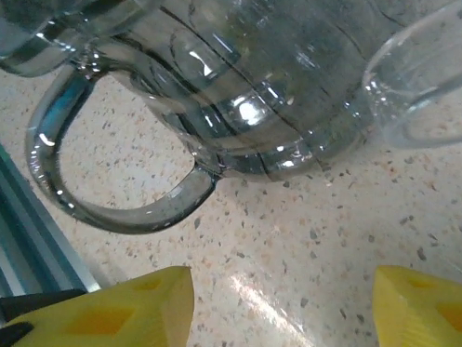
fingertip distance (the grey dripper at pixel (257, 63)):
5.7cm.
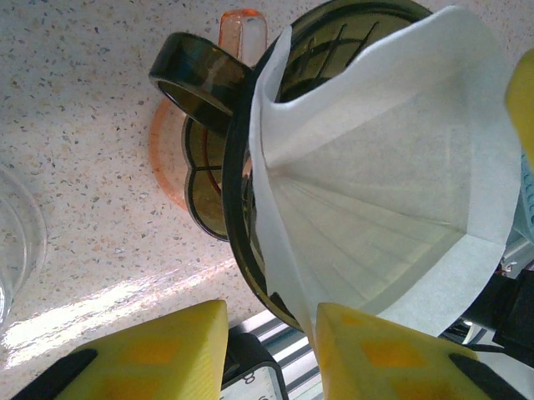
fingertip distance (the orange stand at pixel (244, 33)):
14.6cm.
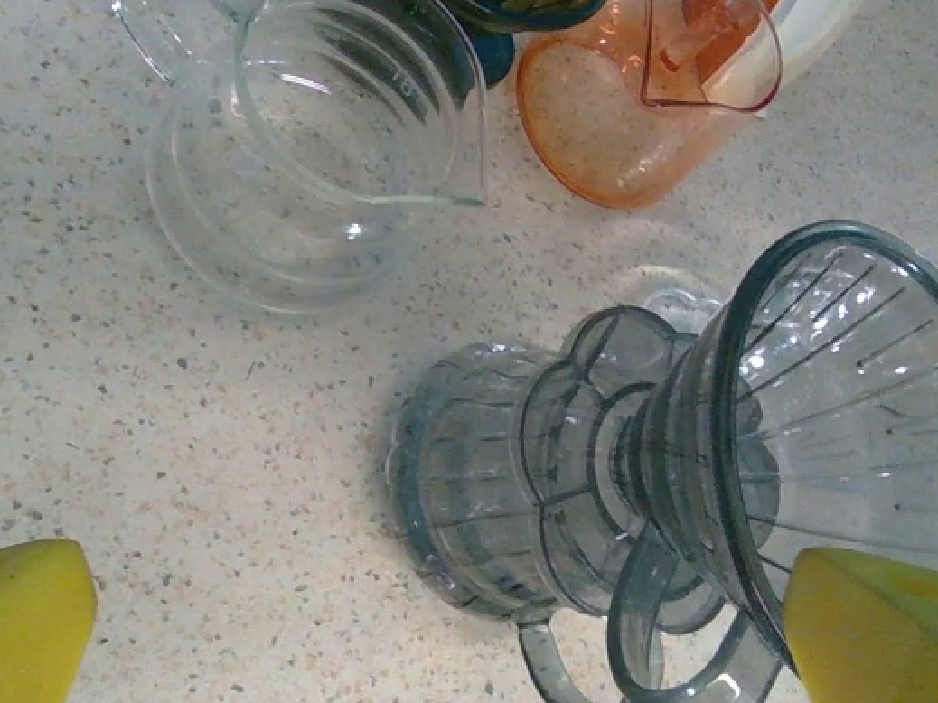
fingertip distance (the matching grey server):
11.9cm.
